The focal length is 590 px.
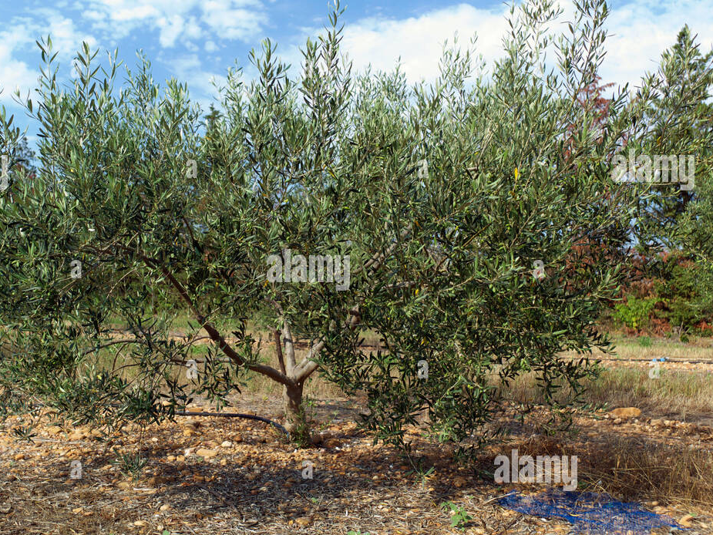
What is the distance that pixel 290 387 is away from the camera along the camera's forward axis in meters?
8.62

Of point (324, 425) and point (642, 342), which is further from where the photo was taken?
point (642, 342)

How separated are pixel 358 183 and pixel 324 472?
4277 mm

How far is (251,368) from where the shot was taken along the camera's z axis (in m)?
7.21

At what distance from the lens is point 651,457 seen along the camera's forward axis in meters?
8.42

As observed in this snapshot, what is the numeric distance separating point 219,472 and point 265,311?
9.07 ft

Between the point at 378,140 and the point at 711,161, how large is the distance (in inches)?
136

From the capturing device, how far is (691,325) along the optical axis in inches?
1233

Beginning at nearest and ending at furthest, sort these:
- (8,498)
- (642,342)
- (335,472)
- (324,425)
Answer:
(8,498) → (335,472) → (324,425) → (642,342)

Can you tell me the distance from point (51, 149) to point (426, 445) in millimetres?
7104

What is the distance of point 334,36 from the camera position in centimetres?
620

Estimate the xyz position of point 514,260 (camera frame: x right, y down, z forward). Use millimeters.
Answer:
(1372, -56, 5330)

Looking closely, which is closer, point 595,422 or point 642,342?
point 595,422

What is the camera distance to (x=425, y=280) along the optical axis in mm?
5919

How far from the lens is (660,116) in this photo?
6653mm

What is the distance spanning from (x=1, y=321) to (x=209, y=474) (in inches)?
158

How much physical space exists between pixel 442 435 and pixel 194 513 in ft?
9.79

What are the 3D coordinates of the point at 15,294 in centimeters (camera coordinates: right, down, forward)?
(-301, 23, 499)

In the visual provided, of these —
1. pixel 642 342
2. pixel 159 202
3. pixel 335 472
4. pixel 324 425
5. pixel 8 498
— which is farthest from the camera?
pixel 642 342

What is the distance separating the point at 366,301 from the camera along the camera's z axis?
5.93 m

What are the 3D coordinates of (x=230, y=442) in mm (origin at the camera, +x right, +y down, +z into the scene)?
(-2059, 2842, 9343)

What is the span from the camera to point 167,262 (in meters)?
5.90
